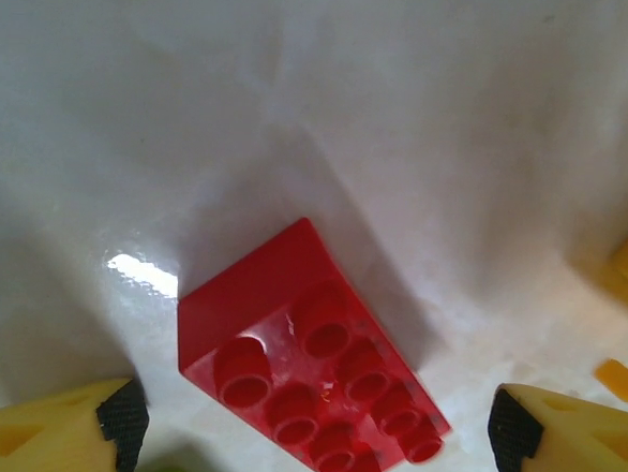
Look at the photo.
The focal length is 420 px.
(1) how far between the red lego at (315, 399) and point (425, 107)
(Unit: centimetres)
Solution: 5.8
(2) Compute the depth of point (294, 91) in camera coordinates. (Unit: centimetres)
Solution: 7.0
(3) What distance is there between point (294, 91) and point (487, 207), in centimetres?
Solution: 5.1
